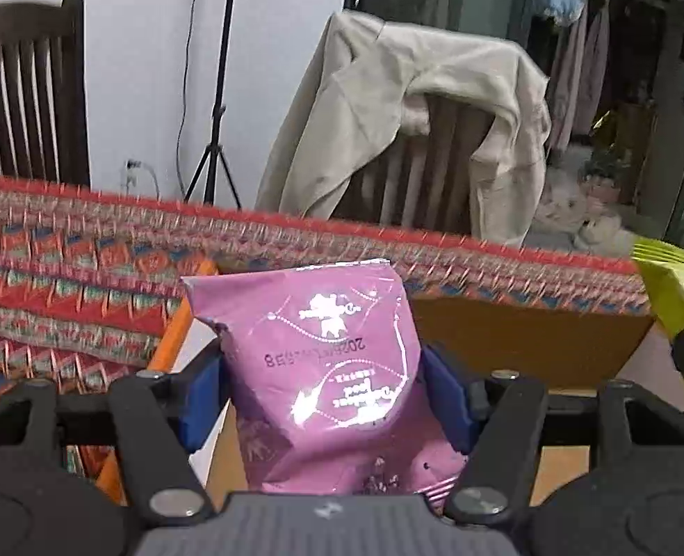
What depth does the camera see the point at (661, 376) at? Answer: 32.2 cm
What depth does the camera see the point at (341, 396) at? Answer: 12.9 cm
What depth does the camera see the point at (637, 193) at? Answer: 344.3 cm
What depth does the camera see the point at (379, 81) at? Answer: 101.4 cm
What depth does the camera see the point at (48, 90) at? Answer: 82.9 cm
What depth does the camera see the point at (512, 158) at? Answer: 107.2 cm
